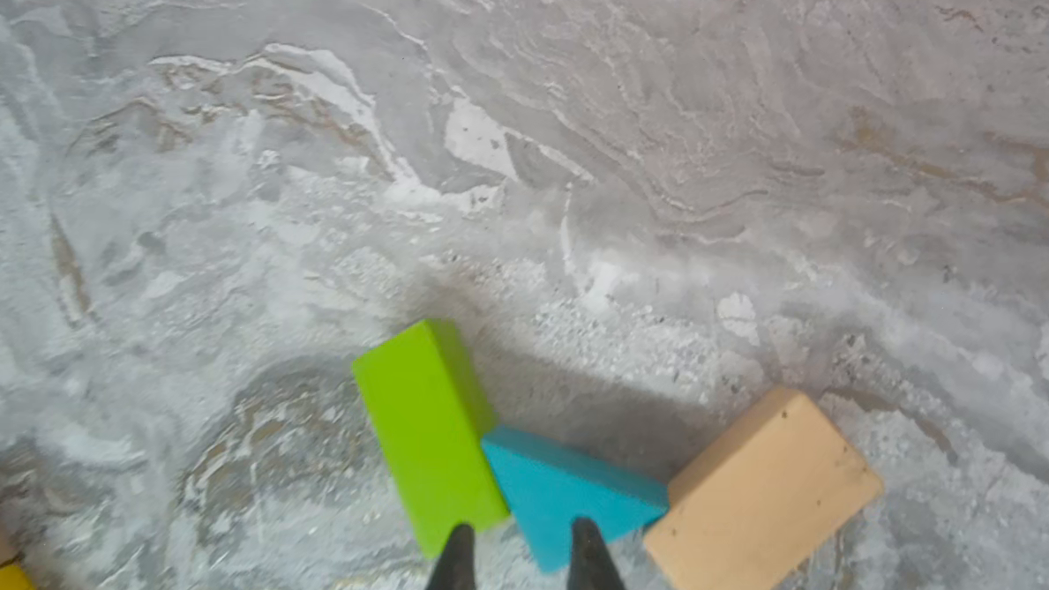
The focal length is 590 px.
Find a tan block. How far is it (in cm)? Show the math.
Location: (775, 485)
Opposite edges: (670, 580), (837, 430)
Size in the image = sqrt((837 - 670)^2 + (580 - 430)^2) = 224 px
Real size ≈ 6.0 cm
Depth = focal length * real size / size in the image = 590 * 6.0 / 224 = 15.8 cm
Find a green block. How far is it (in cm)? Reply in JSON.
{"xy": [429, 408], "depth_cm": 18.2}
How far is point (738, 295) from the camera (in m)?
0.20
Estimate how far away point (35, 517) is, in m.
0.23
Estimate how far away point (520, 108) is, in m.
0.23
